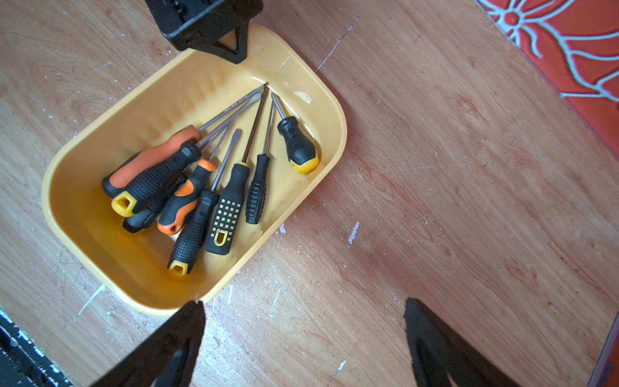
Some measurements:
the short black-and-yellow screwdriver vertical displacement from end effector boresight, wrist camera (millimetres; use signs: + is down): -20
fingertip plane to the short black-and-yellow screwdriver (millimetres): 187
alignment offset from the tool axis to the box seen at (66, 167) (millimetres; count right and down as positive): [-203, -22]
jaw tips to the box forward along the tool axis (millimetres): 108
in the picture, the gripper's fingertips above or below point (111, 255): below
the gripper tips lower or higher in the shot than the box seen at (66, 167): lower
